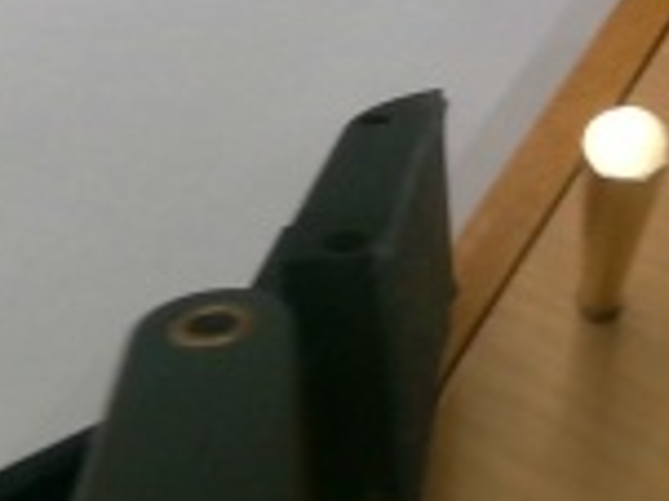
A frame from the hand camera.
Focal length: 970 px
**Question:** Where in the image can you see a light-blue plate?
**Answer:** light-blue plate not visible

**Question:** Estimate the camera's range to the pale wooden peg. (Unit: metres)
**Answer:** 0.089

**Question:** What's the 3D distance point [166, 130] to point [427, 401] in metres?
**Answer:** 0.087

